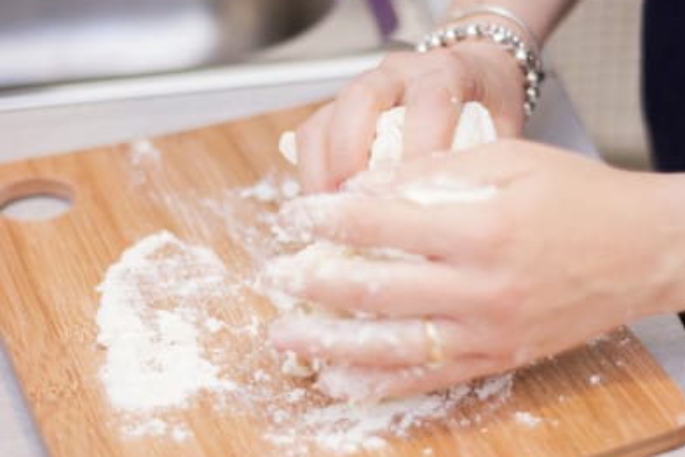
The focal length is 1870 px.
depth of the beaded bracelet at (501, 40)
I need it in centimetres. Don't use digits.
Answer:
ninety-three centimetres
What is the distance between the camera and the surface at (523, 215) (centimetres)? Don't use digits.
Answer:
seventy-six centimetres
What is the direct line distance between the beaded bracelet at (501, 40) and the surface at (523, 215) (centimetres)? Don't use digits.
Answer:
nineteen centimetres
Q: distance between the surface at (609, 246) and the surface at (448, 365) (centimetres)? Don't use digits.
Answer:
nine centimetres
